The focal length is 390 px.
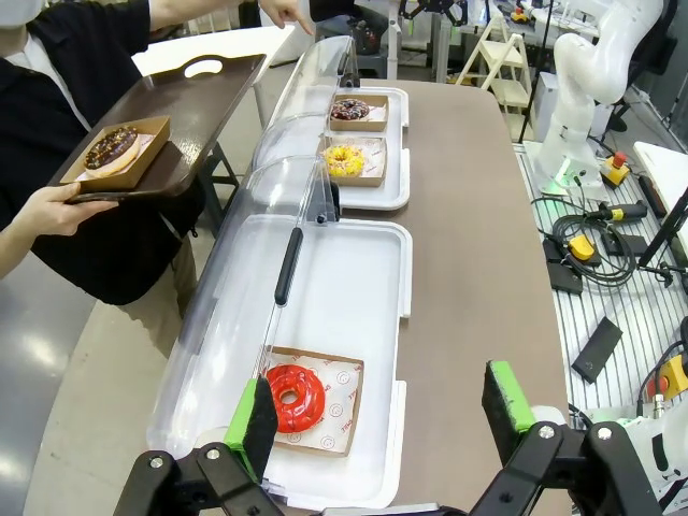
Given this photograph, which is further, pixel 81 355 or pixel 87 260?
pixel 81 355

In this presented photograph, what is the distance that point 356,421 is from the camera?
0.470 metres

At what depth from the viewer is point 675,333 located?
66.1 cm

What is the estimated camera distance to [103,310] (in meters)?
1.632

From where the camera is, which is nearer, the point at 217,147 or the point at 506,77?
the point at 217,147

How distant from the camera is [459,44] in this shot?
2470mm

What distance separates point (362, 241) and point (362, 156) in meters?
0.226

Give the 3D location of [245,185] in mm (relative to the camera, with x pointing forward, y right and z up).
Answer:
(562, -146, 116)

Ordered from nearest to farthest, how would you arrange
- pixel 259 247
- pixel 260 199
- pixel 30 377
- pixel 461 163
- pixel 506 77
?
pixel 259 247 < pixel 260 199 < pixel 461 163 < pixel 30 377 < pixel 506 77

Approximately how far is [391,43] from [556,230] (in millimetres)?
1737

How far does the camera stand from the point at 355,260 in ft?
2.072

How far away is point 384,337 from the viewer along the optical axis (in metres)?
0.547

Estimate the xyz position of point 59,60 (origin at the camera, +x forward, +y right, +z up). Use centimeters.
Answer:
(45.3, -46.6, 33.3)

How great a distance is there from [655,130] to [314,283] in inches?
143.13

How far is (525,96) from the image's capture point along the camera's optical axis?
6.209ft

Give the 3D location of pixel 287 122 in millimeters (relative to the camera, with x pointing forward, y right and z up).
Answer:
(612, -92, 234)

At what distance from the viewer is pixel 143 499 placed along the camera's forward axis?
7.9cm

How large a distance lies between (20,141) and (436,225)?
72.4 cm

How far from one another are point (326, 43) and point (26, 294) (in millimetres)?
2092

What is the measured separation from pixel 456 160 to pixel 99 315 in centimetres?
170.3

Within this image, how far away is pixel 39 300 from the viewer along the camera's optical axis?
1669 mm

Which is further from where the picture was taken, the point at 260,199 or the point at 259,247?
the point at 260,199

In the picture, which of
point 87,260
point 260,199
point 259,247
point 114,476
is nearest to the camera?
point 259,247
